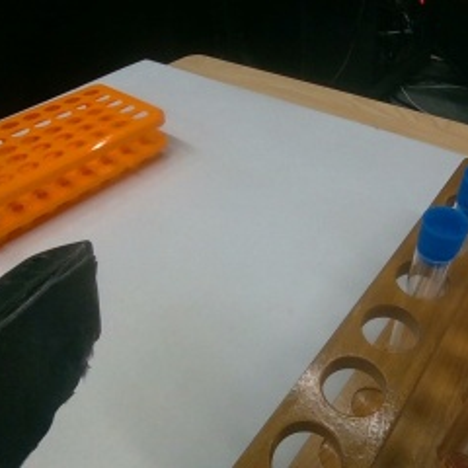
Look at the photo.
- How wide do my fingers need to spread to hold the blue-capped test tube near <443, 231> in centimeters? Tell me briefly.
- The blue-capped test tube near <443, 231>: about 1.3 cm.
